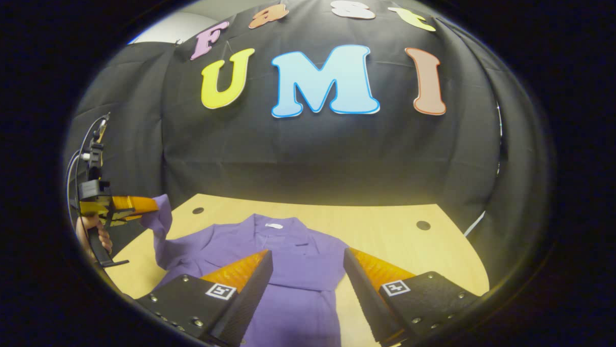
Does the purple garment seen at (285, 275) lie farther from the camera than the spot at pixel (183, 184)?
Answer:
nope
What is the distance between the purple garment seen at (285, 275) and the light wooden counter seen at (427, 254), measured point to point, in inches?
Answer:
approximately 13.7 in
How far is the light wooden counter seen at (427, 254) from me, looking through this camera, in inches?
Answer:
approximately 10.7 in
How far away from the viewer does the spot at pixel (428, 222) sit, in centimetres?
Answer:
approximately 40.3 cm
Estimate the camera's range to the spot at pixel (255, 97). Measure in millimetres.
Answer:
approximately 510 mm
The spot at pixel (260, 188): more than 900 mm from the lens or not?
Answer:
nope
